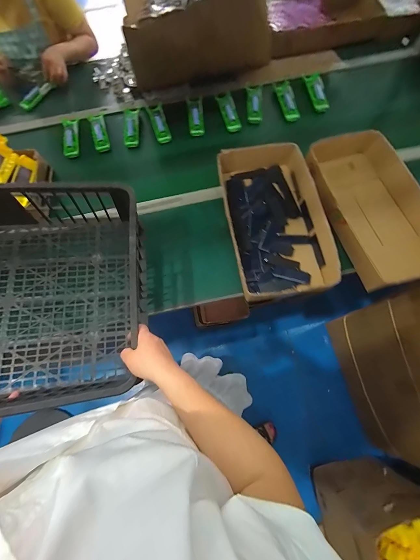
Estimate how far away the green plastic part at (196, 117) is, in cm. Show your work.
Endpoints: (194, 99), (197, 137)
Actual size ≈ 12.5 cm
Size in the image = sqrt((197 - 194)^2 + (137 - 99)^2) = 38 px
Focal length ≈ 240 px
Distance from the camera = focal length * actual size / size in the image = 240 * 12.5 / 38 = 78.9 cm
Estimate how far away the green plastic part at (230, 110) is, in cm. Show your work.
Endpoints: (222, 95), (236, 132)
Actual size ≈ 13.3 cm
Size in the image = sqrt((236 - 222)^2 + (132 - 95)^2) = 40 px
Distance from the camera = focal length * actual size / size in the image = 240 * 13.3 / 40 = 79.8 cm
